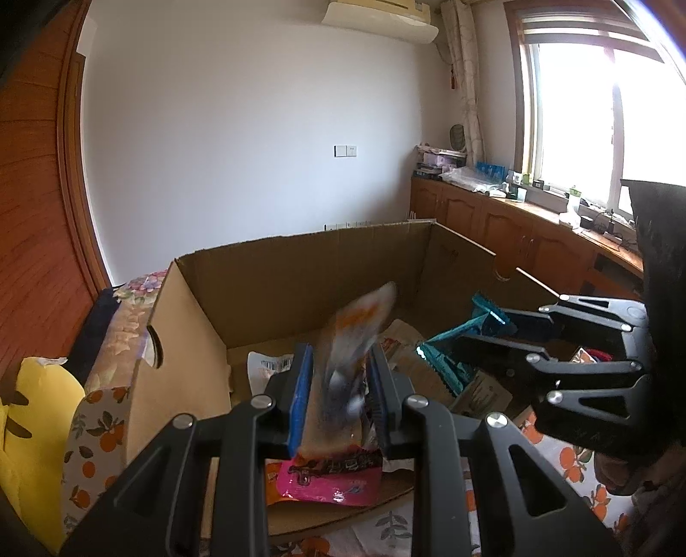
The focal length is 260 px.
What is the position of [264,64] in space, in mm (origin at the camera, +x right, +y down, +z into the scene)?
(-500, -1439, 1218)

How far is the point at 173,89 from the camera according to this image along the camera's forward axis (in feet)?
3.511

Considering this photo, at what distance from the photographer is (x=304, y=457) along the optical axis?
162 mm

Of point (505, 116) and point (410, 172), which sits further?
point (410, 172)

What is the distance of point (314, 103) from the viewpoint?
1481 millimetres

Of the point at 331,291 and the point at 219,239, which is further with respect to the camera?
the point at 219,239

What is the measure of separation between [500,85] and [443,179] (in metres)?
0.922

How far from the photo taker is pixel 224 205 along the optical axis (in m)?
1.615

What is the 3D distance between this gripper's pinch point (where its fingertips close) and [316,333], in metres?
0.187

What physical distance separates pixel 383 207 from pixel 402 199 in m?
0.187

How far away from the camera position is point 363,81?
1.491 m

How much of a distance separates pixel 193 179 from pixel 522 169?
222.8 cm

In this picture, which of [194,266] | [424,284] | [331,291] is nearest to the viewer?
[194,266]

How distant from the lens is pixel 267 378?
0.232m

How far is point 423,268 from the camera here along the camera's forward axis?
33.6 centimetres

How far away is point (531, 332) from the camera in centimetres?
12.8

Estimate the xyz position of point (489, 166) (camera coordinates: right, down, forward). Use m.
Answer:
(1.059, -0.838, 1.528)

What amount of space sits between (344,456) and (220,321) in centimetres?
18.8

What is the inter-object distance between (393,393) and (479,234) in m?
1.676

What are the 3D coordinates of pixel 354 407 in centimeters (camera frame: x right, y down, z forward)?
(0.6, 5.3, 10.4)

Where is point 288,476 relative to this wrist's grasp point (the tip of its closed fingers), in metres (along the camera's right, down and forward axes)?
(-0.037, 0.099, 0.015)

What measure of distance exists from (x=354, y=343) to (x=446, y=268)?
218 mm

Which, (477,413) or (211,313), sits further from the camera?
(211,313)

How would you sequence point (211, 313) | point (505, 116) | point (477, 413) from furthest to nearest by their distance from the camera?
point (505, 116) → point (211, 313) → point (477, 413)

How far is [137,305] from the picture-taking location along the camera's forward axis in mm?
715

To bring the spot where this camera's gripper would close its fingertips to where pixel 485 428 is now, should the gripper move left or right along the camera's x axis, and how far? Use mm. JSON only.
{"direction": "right", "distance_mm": 44}

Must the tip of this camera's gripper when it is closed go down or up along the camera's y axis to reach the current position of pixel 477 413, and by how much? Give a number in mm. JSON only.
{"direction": "down", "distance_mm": 82}
